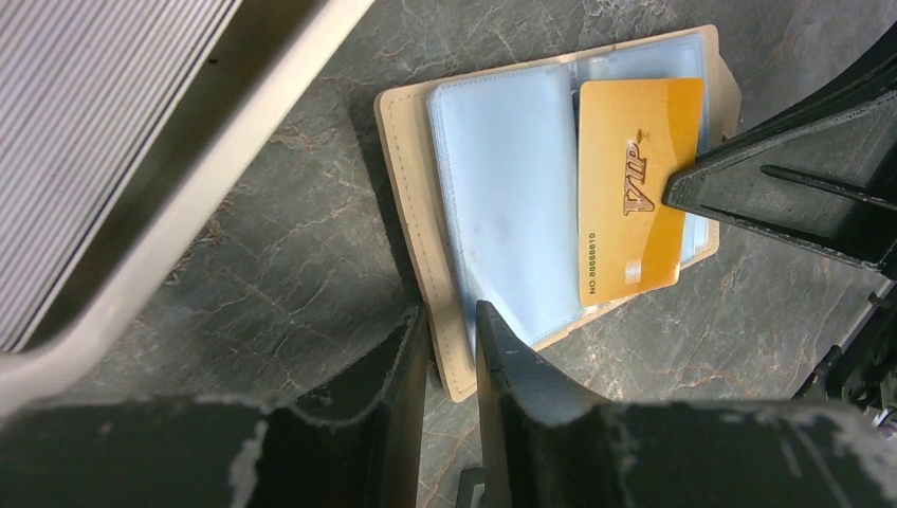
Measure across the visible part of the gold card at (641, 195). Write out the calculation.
True size ≈ 8.3 cm
Endpoints: (641, 80), (641, 292)
Apparent size = 292 − 80 = 212 px
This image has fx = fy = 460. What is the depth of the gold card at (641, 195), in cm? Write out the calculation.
Depth = focal length × true size ÷ apparent size = 460 × 8.3 ÷ 212 = 18.0 cm
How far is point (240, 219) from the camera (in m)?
0.122
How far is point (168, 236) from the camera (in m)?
0.063
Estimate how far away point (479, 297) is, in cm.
15.4
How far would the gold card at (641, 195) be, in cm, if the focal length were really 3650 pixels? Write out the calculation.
Depth = focal length × true size ÷ apparent size = 3650 × 8.3 ÷ 212 = 142.9 cm
